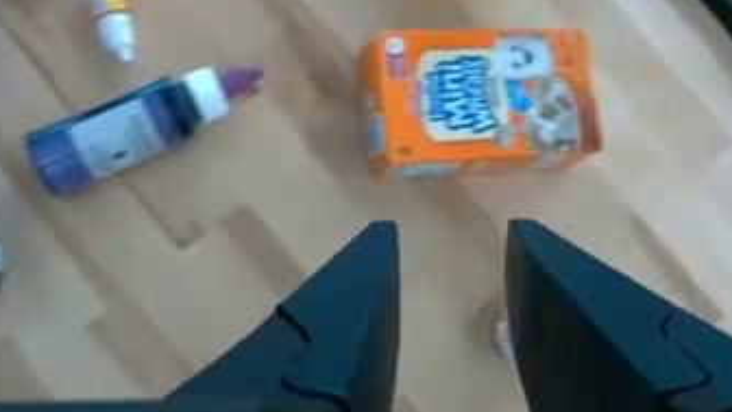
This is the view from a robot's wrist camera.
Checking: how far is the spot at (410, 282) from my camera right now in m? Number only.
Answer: 0.396
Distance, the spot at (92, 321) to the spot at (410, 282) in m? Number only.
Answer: 0.164
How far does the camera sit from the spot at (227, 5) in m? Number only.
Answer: 0.402
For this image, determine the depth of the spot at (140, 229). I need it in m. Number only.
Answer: 0.377
